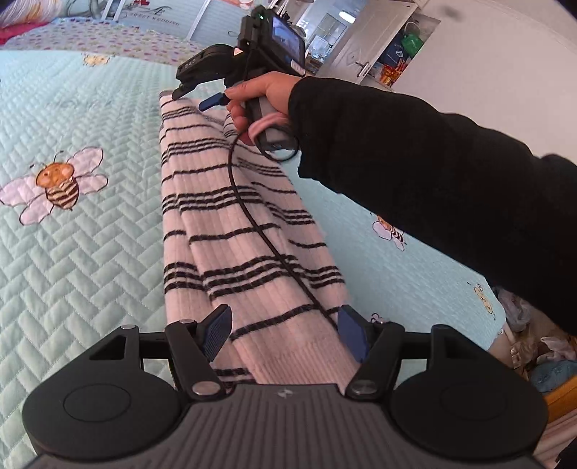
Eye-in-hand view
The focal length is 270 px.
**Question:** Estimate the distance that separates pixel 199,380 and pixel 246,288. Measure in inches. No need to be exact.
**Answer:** 6

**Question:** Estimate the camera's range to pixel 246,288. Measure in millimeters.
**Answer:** 215

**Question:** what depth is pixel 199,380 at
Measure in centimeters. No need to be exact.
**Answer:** 6

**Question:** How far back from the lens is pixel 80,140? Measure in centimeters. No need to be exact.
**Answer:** 26

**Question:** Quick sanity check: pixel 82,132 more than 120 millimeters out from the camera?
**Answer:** Yes.

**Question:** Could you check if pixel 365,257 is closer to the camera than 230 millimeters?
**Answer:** No.

